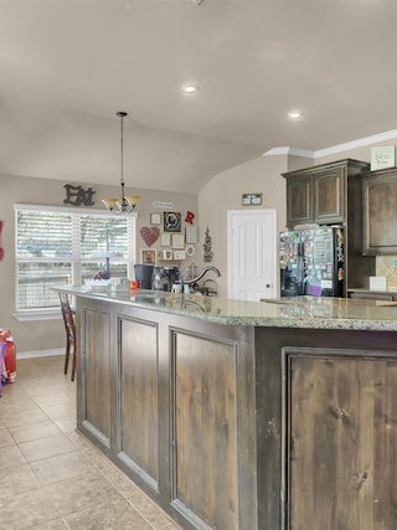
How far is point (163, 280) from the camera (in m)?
4.012
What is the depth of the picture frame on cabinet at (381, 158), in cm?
478.1
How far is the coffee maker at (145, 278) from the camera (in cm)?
351.8
